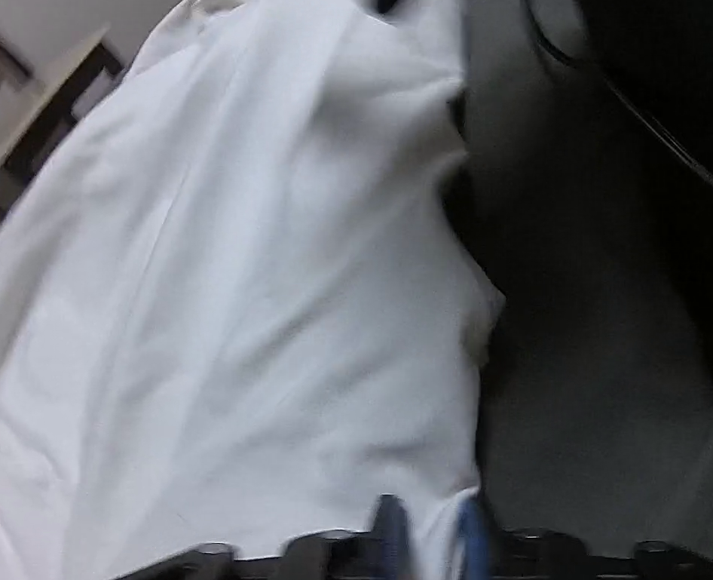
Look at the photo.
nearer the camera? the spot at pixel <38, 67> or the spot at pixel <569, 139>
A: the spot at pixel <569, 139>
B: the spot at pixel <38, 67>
A
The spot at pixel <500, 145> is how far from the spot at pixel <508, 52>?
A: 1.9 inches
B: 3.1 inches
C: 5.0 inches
B
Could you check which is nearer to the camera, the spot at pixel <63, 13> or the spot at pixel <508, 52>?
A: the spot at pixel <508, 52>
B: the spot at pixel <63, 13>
A
